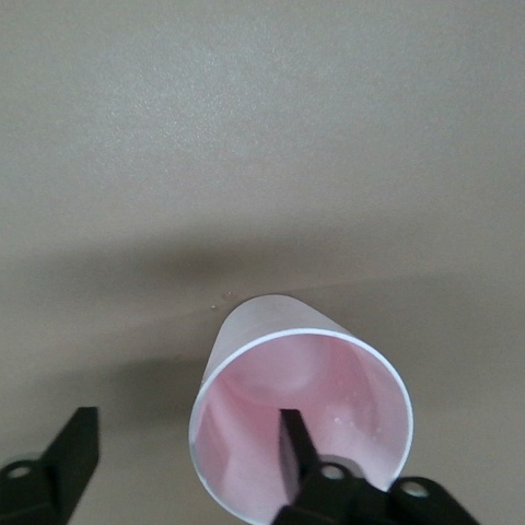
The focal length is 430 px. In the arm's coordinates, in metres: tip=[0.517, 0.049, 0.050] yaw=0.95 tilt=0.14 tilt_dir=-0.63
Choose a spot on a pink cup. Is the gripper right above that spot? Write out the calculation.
Pink cup: at (336, 377)
Where the gripper would land: (189, 427)
Offset right in the image ~ 0.068 m
Offset up in the image ~ -0.001 m
Image right, in the arm's axes = (cos(yaw), sin(yaw)) = (cos(0.95), sin(0.95)) = (0.582, 0.813)
Image up, in the arm's axes = (-sin(yaw), cos(yaw)) = (-0.813, 0.582)
Move = offset right * image right + offset up * image up = 0.068 * (0.582, 0.813) + (-0.001) * (-0.813, 0.582) = (0.040, 0.055) m
Target = tip + move = (0.517, 0.049) + (0.040, 0.055) = (0.557, 0.104) m
Distance to move = sqrt(0.040**2 + 0.055**2) = 0.068 m
Lined up (within 0.02 m)? 0.068 >= 0.02, so no
